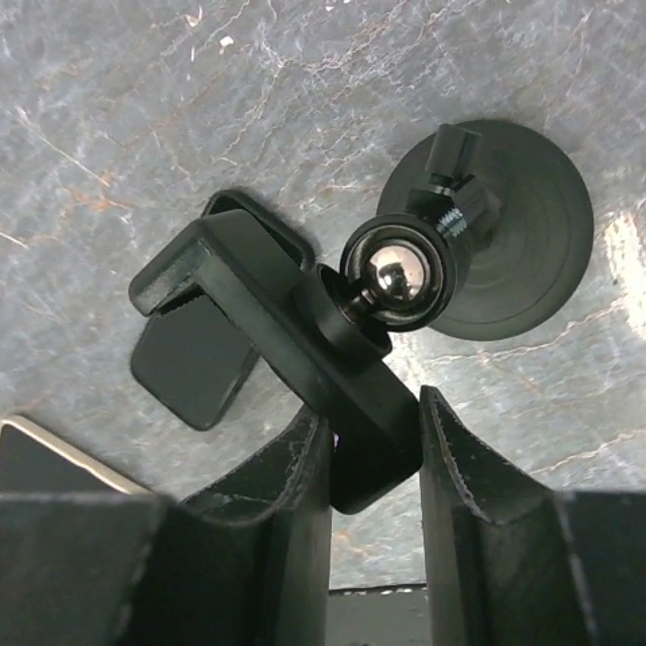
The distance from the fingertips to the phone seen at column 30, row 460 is 38.5cm.
